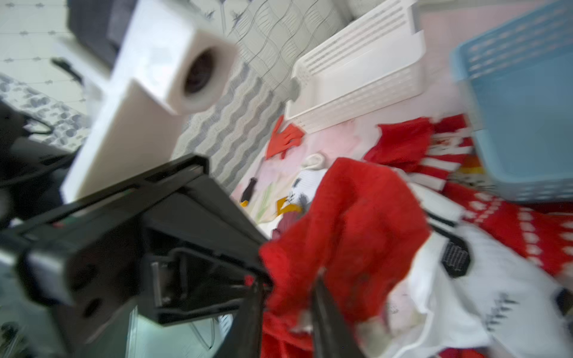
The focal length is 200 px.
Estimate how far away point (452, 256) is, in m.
0.241
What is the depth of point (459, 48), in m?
0.283
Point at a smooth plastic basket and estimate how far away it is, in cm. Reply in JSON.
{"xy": [361, 72], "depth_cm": 50.7}
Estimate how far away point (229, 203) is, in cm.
11.1
